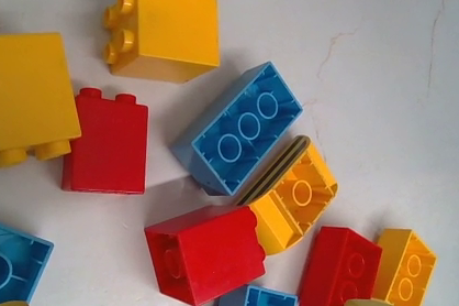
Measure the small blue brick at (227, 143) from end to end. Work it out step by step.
Real size ≈ 6.6 cm
Edges: (194, 177), (286, 84)
Size in the image = sqrt((286 - 194)^2 + (177 - 84)^2) = 131 px
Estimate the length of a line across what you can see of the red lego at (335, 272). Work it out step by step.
Real size ≈ 3.7 cm
Edges: (307, 264), (372, 284)
Size in the image = sqrt((372 - 307)^2 + (284 - 264)^2) = 68 px
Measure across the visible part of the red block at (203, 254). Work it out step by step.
Real size ≈ 4.8 cm
Edges: (155, 272), (255, 237)
Size in the image = sqrt((255 - 155)^2 + (272 - 237)^2) = 106 px
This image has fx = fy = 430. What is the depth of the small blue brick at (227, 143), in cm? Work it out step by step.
Depth = focal length * real size / size in the image = 430 * 6.6 / 131 = 21.7 cm
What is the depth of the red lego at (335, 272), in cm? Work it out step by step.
Depth = focal length * real size / size in the image = 430 * 3.7 / 68 = 23.4 cm
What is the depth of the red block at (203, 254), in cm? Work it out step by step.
Depth = focal length * real size / size in the image = 430 * 4.8 / 106 = 19.5 cm
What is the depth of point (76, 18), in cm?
19.0
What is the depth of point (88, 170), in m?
0.172
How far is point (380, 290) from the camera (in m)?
0.249
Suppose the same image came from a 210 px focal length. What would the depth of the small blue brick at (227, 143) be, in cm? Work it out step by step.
Depth = focal length * real size / size in the image = 210 * 6.6 / 131 = 10.6 cm
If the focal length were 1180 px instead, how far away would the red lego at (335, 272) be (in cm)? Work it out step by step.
Depth = focal length * real size / size in the image = 1180 * 3.7 / 68 = 64.2 cm
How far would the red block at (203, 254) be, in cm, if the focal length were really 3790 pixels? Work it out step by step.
Depth = focal length * real size / size in the image = 3790 * 4.8 / 106 = 171.6 cm
